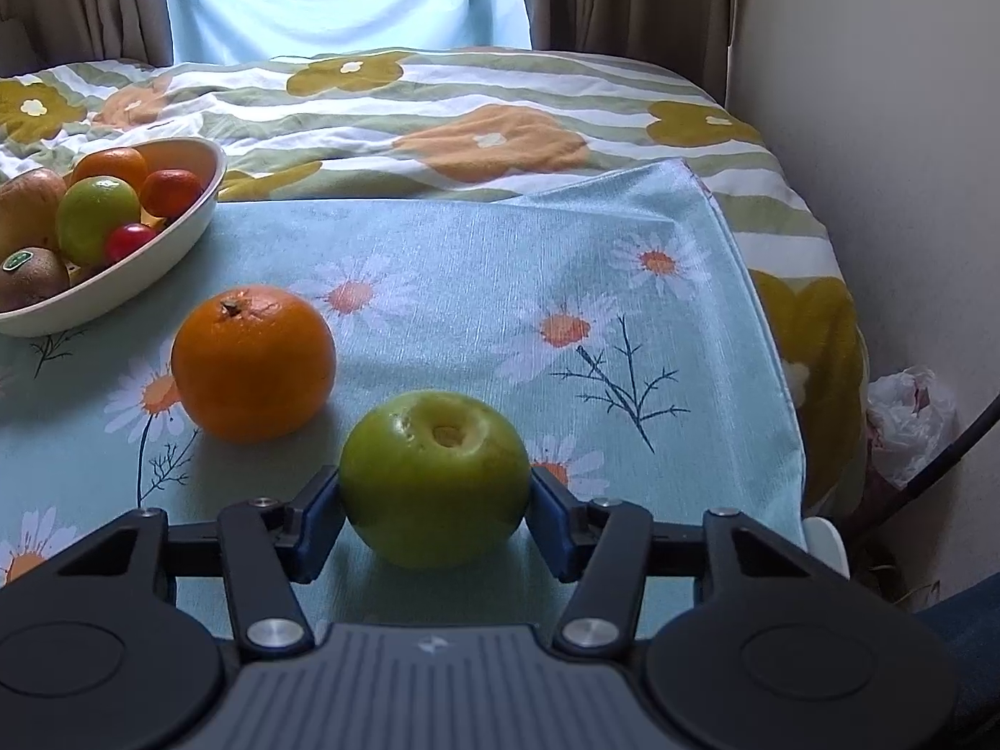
<question>Which sits closer to the frame's right border: the green apple or the large orange at pixel x=253, y=362?
A: the green apple
B: the large orange</question>
<answer>A</answer>
<question>Supposing the image were spun a quarter turn four times, would the green apple lie to the left or right of the large orange at pixel x=253, y=362?
A: right
B: left</question>
<answer>A</answer>
